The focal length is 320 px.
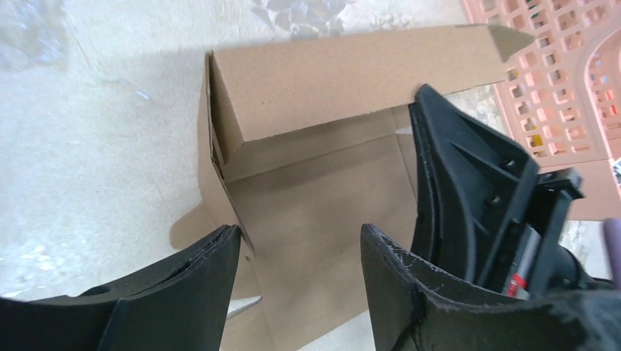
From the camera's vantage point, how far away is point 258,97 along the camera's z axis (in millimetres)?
152

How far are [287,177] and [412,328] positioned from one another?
19.4 centimetres

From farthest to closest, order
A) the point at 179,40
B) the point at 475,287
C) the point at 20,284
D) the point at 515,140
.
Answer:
the point at 515,140 > the point at 179,40 > the point at 20,284 > the point at 475,287

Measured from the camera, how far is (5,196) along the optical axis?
182 mm

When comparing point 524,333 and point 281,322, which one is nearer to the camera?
point 524,333

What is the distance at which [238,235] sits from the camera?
14.8 cm

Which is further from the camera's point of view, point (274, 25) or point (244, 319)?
point (274, 25)

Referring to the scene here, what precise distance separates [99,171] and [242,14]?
16.0 centimetres

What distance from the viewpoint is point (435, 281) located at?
80mm

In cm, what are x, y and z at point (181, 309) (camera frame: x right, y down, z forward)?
(-3.5, 3.5, 8.3)

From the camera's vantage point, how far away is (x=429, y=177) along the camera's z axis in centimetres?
19.1

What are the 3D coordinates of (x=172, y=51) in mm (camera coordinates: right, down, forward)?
(-105, -93, 229)

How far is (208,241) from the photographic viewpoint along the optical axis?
11.5cm

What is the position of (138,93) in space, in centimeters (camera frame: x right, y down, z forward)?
(-12.3, -5.9, 21.7)

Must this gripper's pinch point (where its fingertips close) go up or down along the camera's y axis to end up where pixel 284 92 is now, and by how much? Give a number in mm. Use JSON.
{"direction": "up", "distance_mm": 68}

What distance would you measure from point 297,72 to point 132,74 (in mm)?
130

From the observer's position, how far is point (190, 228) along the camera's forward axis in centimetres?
22.4

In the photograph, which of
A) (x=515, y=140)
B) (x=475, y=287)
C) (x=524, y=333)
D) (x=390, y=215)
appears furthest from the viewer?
(x=515, y=140)

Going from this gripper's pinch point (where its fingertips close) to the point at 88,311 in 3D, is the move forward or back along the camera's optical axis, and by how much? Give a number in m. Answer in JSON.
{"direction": "back", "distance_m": 0.100}

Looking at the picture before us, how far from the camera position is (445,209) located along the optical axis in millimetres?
180

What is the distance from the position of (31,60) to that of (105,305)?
0.219 metres

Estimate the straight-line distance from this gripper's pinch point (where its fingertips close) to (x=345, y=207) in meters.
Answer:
0.134

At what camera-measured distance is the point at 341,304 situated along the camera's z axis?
0.268 m

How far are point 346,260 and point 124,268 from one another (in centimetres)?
16.7

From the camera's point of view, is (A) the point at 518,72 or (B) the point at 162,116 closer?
(B) the point at 162,116

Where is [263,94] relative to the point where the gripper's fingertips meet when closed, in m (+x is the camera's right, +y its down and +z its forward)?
(-0.017, -0.066, 0.005)

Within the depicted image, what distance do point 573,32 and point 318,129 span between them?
0.266 metres
